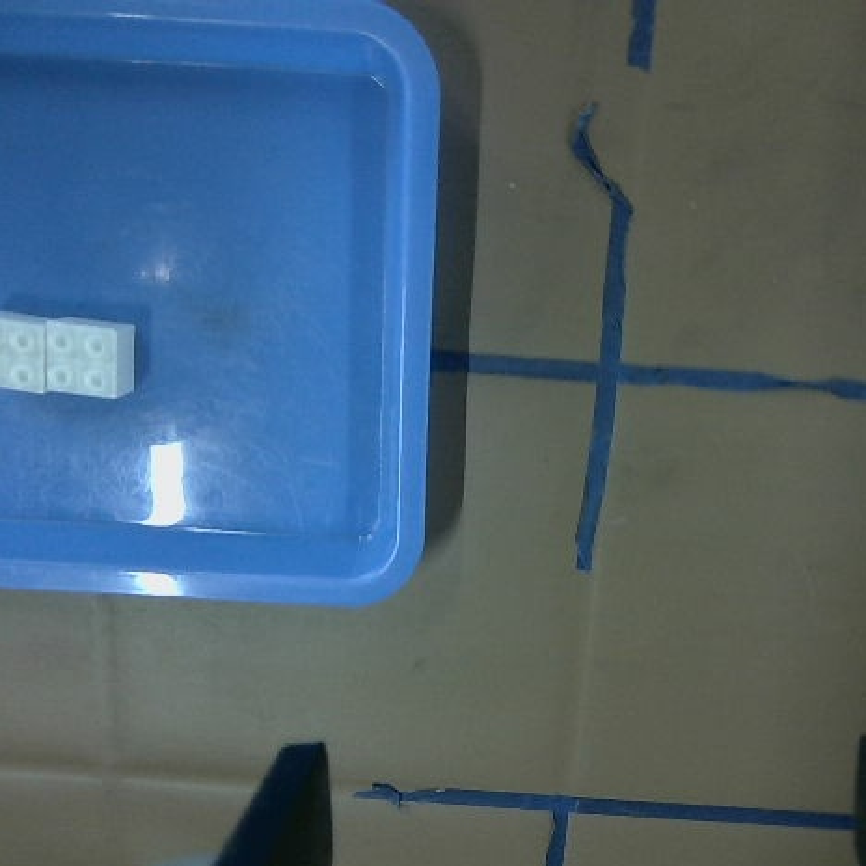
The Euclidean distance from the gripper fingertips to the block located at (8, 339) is 35.0 centimeters.
